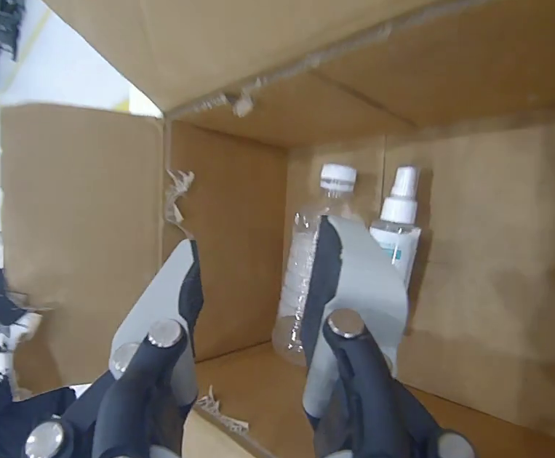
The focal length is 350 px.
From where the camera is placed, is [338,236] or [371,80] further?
[371,80]

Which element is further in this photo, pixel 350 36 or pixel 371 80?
pixel 371 80

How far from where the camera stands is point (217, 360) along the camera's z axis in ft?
1.058

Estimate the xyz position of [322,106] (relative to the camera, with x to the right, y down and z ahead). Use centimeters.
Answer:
(3.0, -8.6, 25.5)

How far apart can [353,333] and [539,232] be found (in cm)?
22.6

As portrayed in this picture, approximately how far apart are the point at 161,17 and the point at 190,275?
0.572ft

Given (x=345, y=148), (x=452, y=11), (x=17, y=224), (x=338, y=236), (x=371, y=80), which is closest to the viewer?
(x=338, y=236)

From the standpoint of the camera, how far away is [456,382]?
0.270 metres

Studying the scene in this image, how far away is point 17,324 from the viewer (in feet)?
0.826

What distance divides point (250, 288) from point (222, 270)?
0.127 feet

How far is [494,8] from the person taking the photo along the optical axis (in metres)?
0.138

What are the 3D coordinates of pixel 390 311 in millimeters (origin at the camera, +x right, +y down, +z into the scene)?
(28, 21, 88)

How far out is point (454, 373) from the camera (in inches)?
10.69

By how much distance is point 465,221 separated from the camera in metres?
0.271

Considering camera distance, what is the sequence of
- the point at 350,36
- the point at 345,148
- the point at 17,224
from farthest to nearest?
1. the point at 345,148
2. the point at 17,224
3. the point at 350,36

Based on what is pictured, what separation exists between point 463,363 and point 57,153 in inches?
13.84

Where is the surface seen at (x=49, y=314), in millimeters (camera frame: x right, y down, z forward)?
(-179, 67, 257)

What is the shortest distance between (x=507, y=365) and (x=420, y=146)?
0.587ft

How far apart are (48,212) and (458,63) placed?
0.287 metres

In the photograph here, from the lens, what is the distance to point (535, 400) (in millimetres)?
234

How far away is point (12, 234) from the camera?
247mm

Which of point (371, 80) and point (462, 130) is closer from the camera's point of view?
point (371, 80)

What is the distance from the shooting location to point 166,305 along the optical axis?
92 mm
